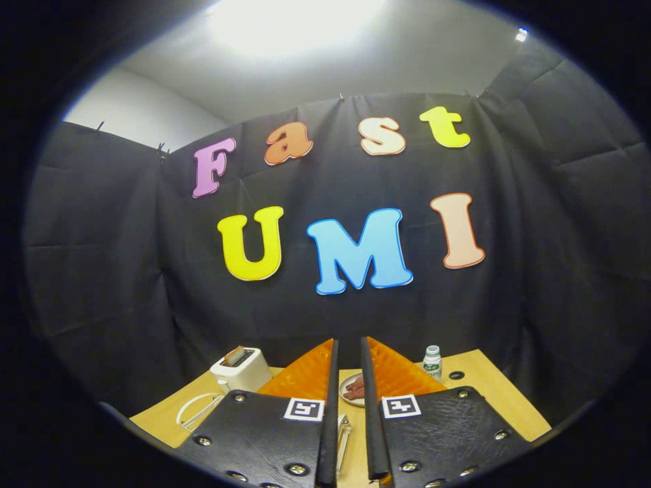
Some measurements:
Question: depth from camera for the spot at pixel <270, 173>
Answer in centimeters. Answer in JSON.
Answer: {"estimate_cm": 88.5}

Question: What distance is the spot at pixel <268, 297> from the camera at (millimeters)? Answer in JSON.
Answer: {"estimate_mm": 817}

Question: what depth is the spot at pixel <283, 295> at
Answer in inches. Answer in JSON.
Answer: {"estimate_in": 31.8}

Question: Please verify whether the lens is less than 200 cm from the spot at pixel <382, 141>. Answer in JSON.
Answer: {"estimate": true}

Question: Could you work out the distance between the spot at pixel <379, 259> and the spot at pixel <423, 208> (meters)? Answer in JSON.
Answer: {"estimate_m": 0.275}

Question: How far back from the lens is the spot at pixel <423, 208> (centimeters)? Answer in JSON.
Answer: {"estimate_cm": 75.8}

